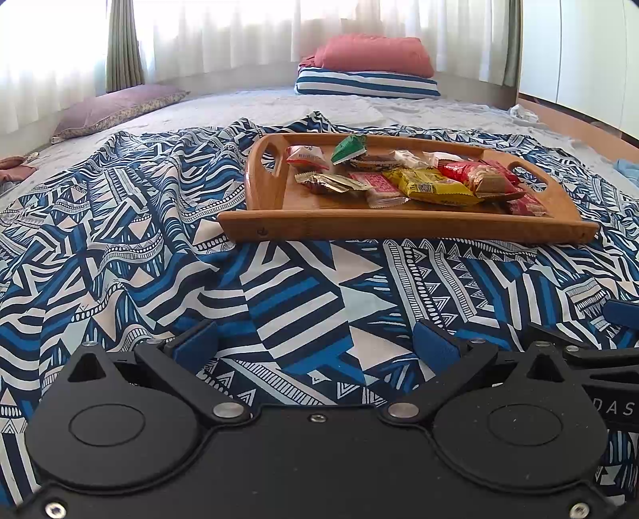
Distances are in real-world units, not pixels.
For the log: distance between the spot at pixel column 473, row 369 and the spot at pixel column 556, row 130?
Answer: about 1534 millimeters
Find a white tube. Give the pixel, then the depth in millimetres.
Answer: not in the image
Report the depth value at the spot at pixel column 353, row 24.
Answer: about 1268 millimeters
Does the photo show a green wrapper? Reply YES or NO.
Answer: YES
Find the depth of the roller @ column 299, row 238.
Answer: no roller in this image
Locate a wooden tray and estimate the distance from the camera (millimetres).
Answer: column 399, row 230, 213 millimeters
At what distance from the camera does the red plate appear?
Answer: red plate not visible
Give the pixel coordinates of the blue-and-white patterned bedspread.
Answer: column 295, row 288
